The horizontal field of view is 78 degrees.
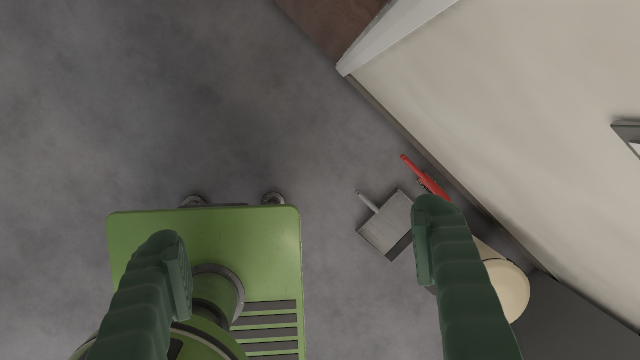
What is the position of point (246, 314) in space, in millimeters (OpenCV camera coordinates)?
(-208, 381, 1126)

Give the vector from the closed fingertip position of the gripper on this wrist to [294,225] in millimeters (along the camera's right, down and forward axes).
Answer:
(-59, 87, 858)

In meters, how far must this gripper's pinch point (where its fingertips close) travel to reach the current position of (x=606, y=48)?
0.333

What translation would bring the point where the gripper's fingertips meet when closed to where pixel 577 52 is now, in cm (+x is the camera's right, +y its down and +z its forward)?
(26.3, -16.3, 15.9)

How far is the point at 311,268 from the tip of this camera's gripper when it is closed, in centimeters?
146.7

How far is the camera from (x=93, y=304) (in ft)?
5.350

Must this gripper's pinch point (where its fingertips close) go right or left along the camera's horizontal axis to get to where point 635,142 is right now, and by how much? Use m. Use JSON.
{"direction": "right", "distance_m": 0.339}

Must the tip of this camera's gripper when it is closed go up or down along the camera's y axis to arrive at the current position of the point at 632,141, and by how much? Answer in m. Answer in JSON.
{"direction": "up", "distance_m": 0.078}

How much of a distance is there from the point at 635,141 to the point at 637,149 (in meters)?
0.011

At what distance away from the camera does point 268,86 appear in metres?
1.520

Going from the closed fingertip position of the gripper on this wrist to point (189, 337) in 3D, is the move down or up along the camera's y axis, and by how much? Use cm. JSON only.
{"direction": "down", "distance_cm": 21.4}

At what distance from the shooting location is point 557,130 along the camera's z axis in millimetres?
557

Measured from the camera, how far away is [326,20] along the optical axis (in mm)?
1078

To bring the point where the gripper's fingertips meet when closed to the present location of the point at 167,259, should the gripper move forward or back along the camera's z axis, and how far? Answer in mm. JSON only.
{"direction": "back", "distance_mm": 43}

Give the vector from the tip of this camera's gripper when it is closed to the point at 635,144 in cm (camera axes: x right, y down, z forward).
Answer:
(34.0, -7.5, 18.4)

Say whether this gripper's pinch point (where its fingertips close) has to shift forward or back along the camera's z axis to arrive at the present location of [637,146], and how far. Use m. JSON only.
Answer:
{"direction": "forward", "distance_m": 0.184}

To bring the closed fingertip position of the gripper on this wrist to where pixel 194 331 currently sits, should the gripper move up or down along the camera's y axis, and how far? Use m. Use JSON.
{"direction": "down", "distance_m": 0.211}

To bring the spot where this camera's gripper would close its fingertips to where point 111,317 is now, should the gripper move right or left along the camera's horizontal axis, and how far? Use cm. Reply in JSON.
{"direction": "left", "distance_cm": 6.3}
